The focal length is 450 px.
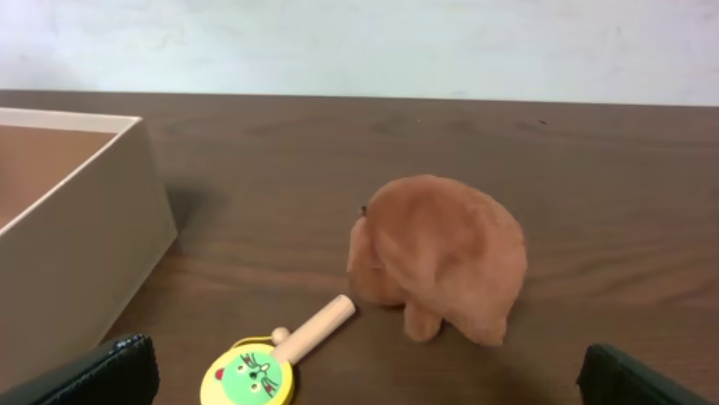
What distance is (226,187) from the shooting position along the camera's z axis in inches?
16.47

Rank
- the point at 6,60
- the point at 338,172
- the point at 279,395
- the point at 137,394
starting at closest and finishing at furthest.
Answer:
the point at 137,394 < the point at 279,395 < the point at 338,172 < the point at 6,60

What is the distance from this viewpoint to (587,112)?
553 mm

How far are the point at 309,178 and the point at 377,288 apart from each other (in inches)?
7.14

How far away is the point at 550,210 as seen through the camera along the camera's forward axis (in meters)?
0.387

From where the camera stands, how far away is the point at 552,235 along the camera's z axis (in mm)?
359

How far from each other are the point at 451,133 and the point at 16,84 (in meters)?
0.584

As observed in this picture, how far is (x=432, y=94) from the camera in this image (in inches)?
23.24

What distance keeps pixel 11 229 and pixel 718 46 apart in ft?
2.334

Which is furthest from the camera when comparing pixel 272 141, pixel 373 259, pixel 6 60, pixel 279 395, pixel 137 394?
pixel 6 60

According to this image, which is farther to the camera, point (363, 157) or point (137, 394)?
point (363, 157)

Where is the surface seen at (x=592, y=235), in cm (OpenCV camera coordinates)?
(18.7, 2.6, 35.8)

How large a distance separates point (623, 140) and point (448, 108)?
199mm

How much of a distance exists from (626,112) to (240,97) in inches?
19.21

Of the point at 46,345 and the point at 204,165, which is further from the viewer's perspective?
the point at 204,165

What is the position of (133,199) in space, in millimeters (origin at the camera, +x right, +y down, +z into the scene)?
(-149, -2, 300)

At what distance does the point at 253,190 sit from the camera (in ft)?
1.358

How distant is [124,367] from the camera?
0.087 metres

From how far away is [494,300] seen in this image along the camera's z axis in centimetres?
24.5

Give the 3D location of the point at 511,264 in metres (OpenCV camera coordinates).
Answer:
(0.081, 0.033, 0.240)

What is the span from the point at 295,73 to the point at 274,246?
0.309 m

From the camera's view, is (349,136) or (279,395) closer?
(279,395)

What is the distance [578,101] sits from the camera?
0.582 metres
